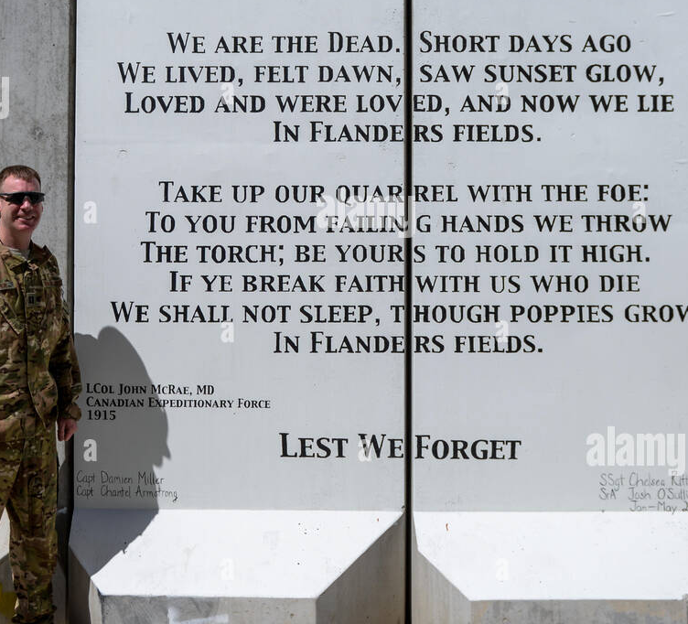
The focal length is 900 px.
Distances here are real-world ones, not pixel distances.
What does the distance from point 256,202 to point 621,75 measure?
1880mm

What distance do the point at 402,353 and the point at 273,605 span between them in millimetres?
1280

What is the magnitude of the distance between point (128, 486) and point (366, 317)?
1.42m

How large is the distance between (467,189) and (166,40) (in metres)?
1.65

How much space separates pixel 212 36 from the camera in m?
4.37

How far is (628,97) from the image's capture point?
4.29 metres

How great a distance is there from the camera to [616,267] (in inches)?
170

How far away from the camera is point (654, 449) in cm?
434

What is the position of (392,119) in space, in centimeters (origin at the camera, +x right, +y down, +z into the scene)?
(23, -94, 434)

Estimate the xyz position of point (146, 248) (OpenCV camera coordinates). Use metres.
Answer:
(-0.96, -0.31, 4.42)

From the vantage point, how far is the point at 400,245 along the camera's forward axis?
14.3ft

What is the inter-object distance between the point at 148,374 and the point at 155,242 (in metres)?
0.65

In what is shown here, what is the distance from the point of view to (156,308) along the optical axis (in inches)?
175

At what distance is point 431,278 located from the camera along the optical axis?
4368mm

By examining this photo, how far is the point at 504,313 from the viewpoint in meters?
4.37

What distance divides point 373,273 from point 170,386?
1132mm

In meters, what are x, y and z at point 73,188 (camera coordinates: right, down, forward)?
(-1.32, -0.60, 4.42)

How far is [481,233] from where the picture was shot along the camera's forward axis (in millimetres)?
4345
